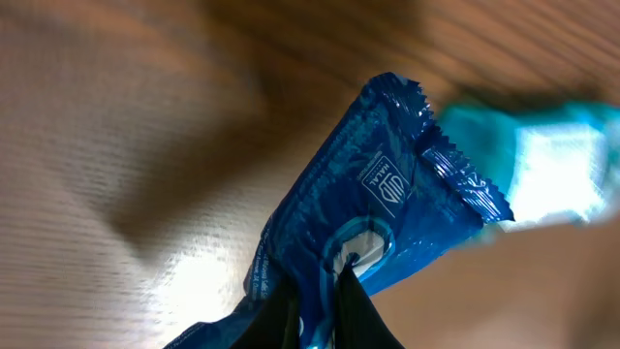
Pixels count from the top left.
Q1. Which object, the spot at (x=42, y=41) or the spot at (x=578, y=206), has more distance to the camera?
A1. the spot at (x=578, y=206)

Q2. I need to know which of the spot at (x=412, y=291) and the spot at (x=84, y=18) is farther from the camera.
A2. the spot at (x=412, y=291)

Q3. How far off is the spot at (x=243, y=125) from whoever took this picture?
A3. 15.6 centimetres

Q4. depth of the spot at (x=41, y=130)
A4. 13.3 centimetres

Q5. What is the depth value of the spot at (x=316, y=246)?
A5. 8.8 centimetres

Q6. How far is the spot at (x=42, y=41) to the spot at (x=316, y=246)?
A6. 13.4 centimetres

